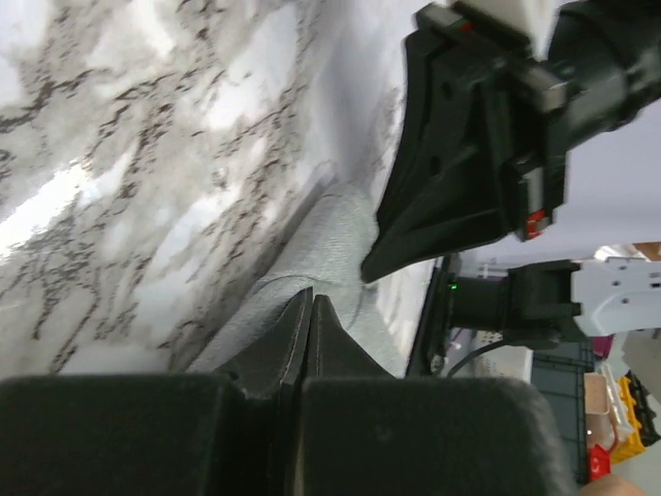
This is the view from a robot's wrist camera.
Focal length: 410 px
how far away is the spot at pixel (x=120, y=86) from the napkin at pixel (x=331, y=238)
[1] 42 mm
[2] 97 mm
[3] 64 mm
2

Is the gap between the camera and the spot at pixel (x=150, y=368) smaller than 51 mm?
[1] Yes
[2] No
2

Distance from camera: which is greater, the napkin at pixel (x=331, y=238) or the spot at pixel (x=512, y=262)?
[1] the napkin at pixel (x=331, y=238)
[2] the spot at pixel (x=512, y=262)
2

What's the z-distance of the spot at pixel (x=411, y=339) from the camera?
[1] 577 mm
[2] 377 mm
2

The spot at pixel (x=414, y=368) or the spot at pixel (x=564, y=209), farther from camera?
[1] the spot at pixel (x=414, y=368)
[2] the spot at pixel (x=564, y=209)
2

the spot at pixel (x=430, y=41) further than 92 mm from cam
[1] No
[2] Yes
2

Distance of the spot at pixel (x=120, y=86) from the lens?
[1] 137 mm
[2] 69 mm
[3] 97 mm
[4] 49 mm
3

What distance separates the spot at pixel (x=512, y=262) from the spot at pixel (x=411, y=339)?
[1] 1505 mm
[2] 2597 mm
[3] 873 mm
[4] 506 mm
4

